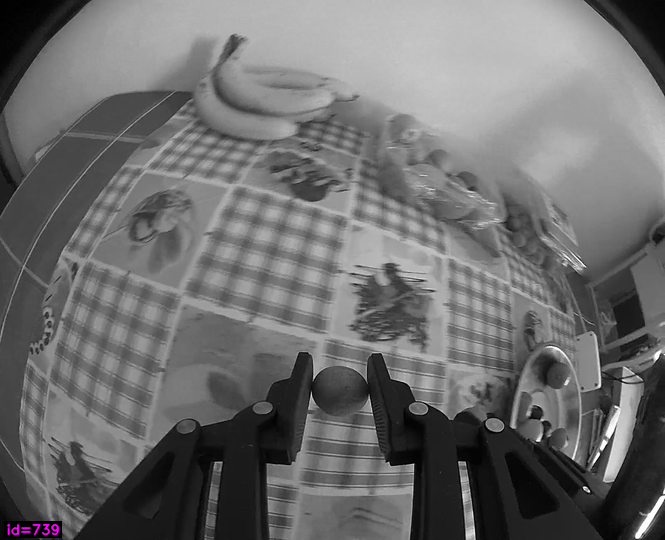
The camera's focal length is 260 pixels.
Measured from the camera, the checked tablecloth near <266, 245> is 8.7 inches away.
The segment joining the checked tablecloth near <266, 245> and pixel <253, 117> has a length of 7.0 inches.
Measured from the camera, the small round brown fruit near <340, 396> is 4.0 inches away.
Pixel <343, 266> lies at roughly 9.2 inches from the camera.
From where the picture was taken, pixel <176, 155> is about 9.0 inches away.
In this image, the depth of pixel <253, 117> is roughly 9.7 inches.
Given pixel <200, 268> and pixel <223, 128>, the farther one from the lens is pixel <223, 128>.
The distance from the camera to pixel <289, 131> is 10.4 inches.
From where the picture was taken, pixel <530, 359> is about 9.0 inches away.
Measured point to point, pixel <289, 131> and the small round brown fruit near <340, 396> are 11.7 inches apart.
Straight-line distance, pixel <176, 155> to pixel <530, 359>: 18.9 inches.
